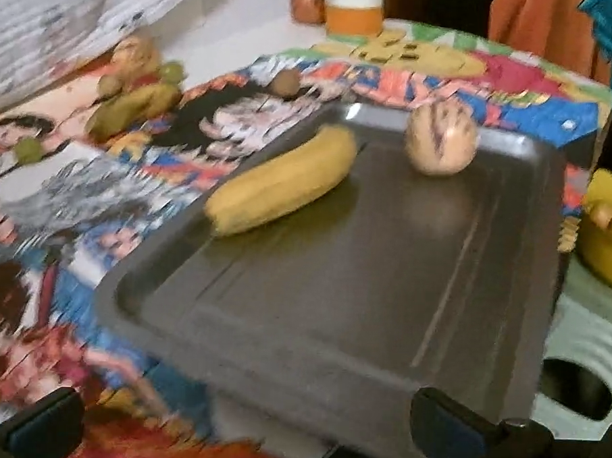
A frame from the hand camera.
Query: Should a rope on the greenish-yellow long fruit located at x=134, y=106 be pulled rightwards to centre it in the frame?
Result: yes
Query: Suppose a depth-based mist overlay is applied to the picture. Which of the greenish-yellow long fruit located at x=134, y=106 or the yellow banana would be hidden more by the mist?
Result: the greenish-yellow long fruit
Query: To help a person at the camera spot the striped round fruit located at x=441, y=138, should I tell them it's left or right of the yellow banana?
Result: right
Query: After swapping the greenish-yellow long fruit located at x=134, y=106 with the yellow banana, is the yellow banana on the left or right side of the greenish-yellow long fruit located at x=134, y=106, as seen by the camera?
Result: left
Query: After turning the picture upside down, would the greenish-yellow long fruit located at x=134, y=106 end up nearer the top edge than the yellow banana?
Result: no
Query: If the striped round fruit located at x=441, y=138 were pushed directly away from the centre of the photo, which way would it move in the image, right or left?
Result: right
